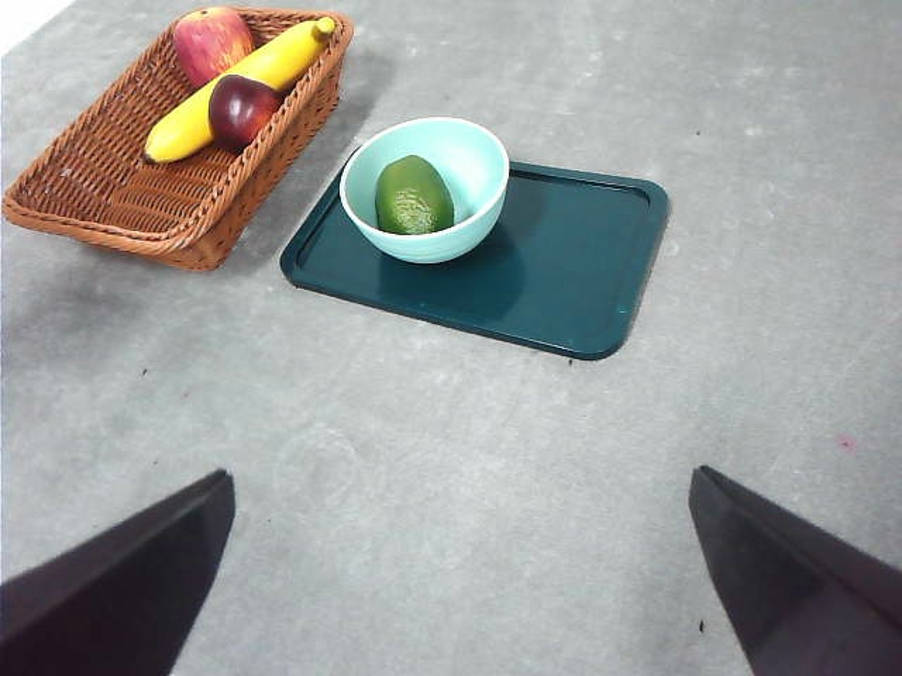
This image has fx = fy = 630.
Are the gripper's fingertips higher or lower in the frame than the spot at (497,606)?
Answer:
higher
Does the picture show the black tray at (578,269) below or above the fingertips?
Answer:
above
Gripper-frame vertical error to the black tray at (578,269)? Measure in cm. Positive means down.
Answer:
4.7
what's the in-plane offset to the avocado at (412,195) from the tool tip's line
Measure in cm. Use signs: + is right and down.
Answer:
-3.6, -0.2
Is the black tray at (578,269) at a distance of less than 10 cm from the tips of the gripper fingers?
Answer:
no
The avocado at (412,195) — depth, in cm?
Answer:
45.2
